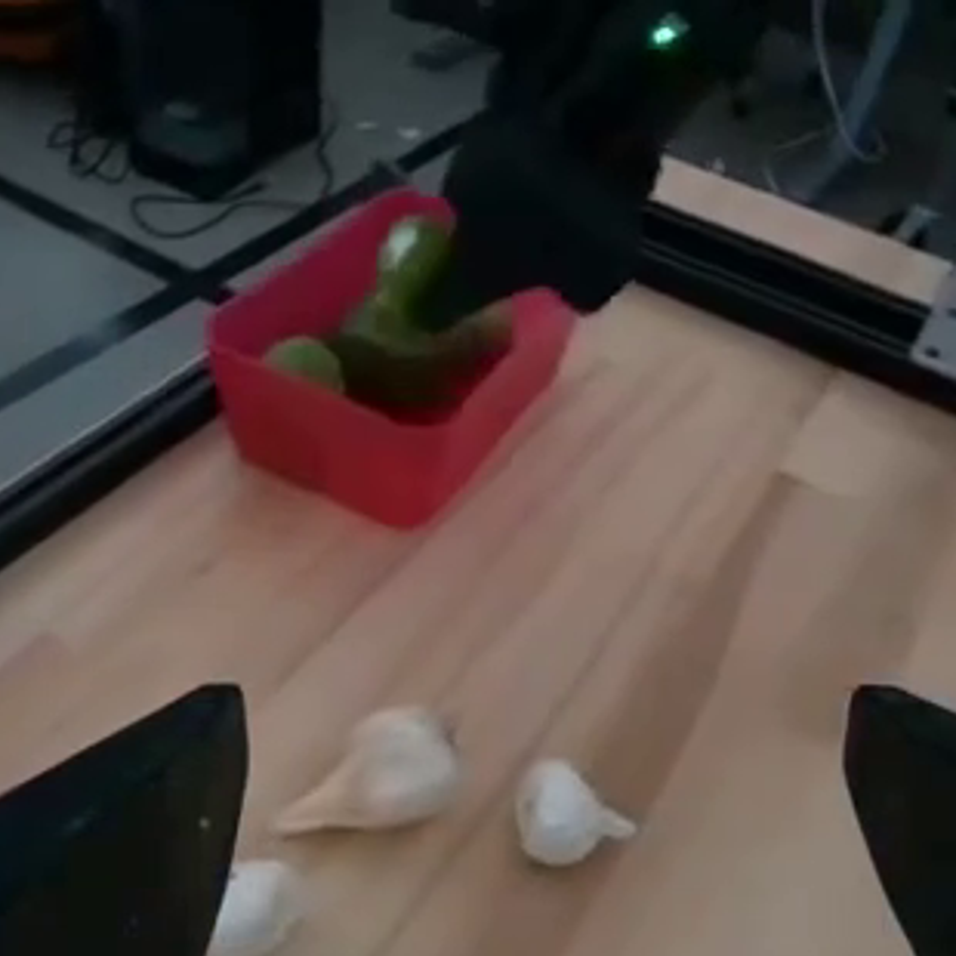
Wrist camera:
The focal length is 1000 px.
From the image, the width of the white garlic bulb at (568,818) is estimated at 0.032 meters.
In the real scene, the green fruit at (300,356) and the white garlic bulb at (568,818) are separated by 0.238 meters, point to point.
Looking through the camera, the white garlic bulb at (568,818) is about 0.339 meters away.
